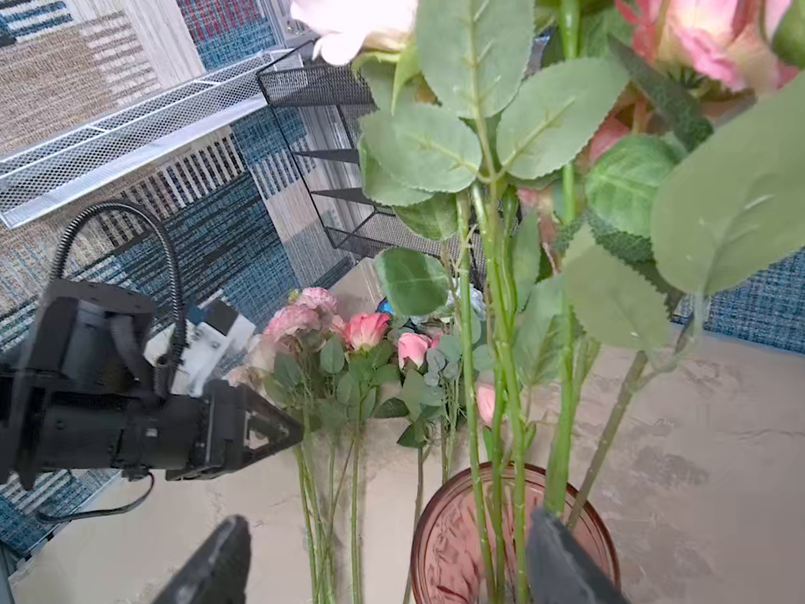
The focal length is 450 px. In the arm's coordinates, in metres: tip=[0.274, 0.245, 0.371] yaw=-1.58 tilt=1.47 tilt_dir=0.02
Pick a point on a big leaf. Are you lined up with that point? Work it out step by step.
Big leaf: pixel (752, 194)
Spot straight below the gripper: below the picture
Error right in the picture ≈ 0.114 m
Error up in the picture ≈ 0.073 m
Picture right, in the arm's axes = (cos(yaw), sin(yaw)) = (cos(-1.58), sin(-1.58)) = (-0.009, -1.000)
Picture up, in the arm's axes = (-sin(yaw), cos(yaw)) = (1.000, -0.009)
Move = error right × picture right + error up × picture up = 0.114 × (-0.009, -1.000) + 0.073 × (1.000, -0.009) = (0.072, -0.115) m
New position = tip + move = (0.274, 0.245) + (0.072, -0.115) = (0.346, 0.130) m
Distance to move = √(0.072² + (-0.115)²) = 0.136 m
Lined up (within 0.02 m)? 0.136 ≥ 0.02, so no
